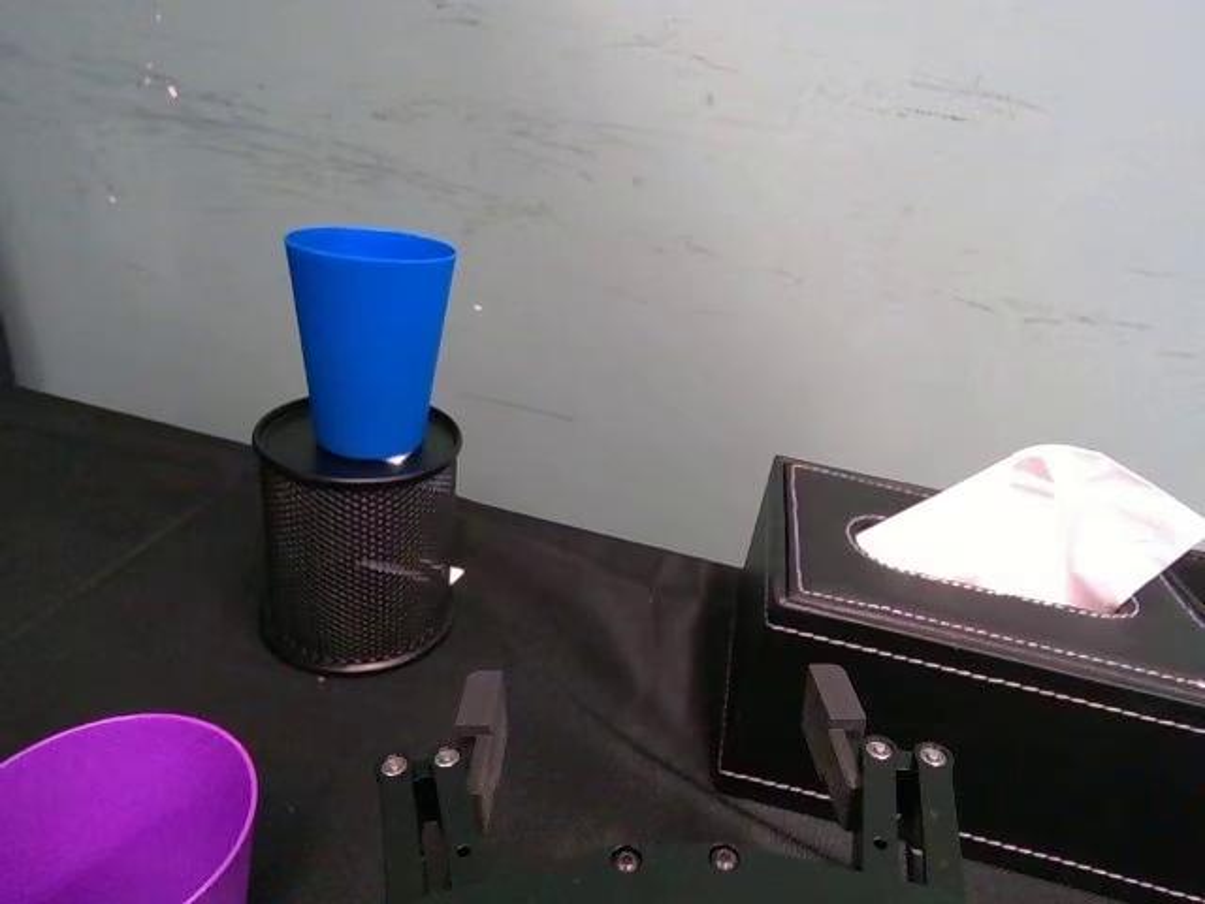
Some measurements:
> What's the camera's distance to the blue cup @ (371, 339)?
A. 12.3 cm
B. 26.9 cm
B.
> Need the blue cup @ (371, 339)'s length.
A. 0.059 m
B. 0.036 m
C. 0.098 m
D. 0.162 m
C.
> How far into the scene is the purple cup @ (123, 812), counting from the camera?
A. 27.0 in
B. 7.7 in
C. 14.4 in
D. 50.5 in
B.
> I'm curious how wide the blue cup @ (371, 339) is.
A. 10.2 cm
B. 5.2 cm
B.
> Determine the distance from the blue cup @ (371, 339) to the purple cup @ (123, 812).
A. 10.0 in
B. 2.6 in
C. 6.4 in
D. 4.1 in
C.
